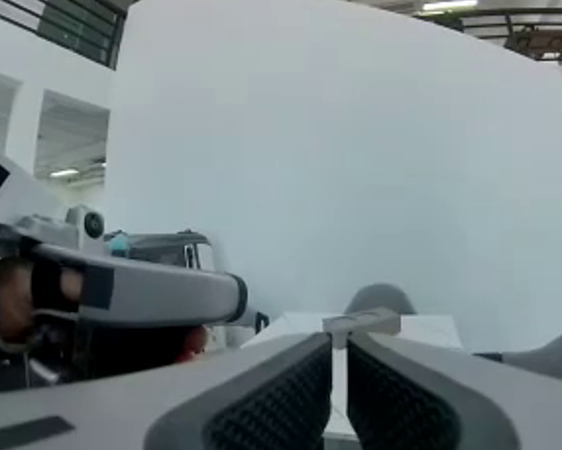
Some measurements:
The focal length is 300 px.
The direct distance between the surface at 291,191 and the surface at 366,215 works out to 0.51 m.
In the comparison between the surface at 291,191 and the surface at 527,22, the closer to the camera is the surface at 291,191.
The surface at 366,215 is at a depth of 1.69 m.
